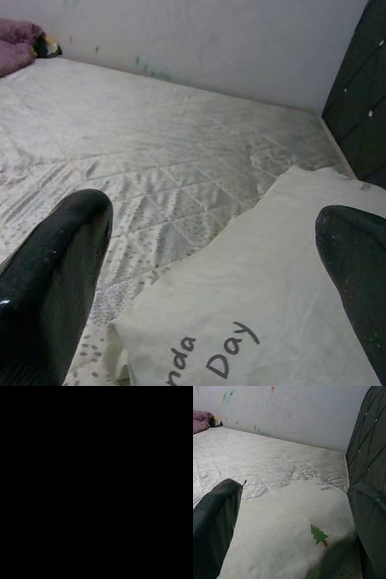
Q1. Is it the case that point (226, 551) lies farther from the camera than the pillow at pixel (286, 534)? Answer yes or no.
A1. no

Q2. How far is point (278, 561) from me, looking through this camera, in inches? No need to be exact.
A2. 13

Q3. How far apart, point to point, are point (226, 551) and point (302, 562), in inches? No need to be exact.
A3. 11

Q4. Depth reading at point (198, 458), in inches? No need to be exact.
A4. 38

Q5. Checking: how far is point (302, 562) from my camera right now, in inches? No need to be exact.
A5. 13

Q6. I'm wondering how far the pillow at pixel (286, 534) is from point (198, 458). I need it in inches. No need to be exact.
A6. 33

Q7. So how far away from us is point (243, 531) in this picture, in inches? No need to be exact.
A7. 14

